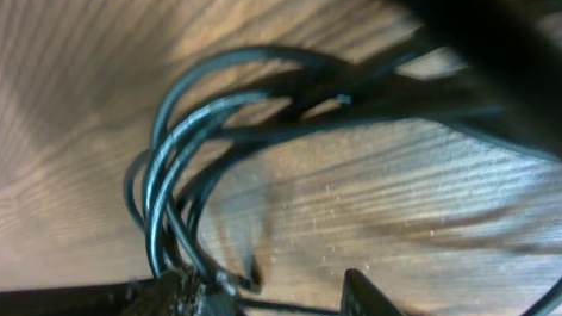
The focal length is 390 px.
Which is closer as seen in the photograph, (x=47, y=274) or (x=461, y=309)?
(x=461, y=309)

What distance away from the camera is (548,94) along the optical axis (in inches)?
4.28

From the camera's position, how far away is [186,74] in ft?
0.520

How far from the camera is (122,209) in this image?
0.835 feet

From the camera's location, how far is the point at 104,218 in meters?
0.275

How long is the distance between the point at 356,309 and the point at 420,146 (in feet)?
0.242

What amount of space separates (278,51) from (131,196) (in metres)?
0.151

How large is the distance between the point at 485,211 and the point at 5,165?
32.1 centimetres

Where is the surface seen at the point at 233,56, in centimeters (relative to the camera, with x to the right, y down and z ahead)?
(-1.8, -3.8, 14.3)

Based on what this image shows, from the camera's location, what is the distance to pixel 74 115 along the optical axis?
210 mm

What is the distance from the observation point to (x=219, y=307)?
137 mm

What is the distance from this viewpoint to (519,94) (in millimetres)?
112

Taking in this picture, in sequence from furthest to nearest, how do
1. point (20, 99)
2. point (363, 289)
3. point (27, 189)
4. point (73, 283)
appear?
point (73, 283) > point (27, 189) > point (20, 99) > point (363, 289)

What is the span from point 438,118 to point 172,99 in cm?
11.0

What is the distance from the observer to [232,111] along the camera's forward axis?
6.24 inches

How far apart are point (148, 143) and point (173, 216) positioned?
41 millimetres

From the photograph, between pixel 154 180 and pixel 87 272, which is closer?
pixel 154 180

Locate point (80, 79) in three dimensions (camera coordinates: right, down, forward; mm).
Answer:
(-100, -39, 188)

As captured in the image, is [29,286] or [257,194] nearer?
[257,194]

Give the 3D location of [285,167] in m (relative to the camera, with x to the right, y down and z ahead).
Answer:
(0.002, 0.004, 0.169)

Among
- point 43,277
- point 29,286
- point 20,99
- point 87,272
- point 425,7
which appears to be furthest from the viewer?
point 29,286

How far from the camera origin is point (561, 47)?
101mm

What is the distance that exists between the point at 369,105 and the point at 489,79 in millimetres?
36
